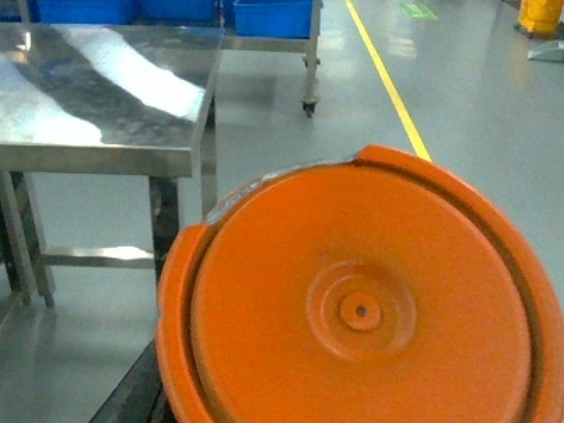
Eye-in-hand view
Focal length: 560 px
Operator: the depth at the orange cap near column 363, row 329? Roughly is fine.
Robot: 7 cm
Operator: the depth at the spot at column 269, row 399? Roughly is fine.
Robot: 7 cm
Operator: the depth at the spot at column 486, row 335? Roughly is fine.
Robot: 7 cm
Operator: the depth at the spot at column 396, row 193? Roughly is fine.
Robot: 7 cm
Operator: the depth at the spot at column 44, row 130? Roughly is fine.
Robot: 70 cm
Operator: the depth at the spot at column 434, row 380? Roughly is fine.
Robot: 7 cm
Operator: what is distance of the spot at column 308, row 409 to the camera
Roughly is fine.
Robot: 7 cm
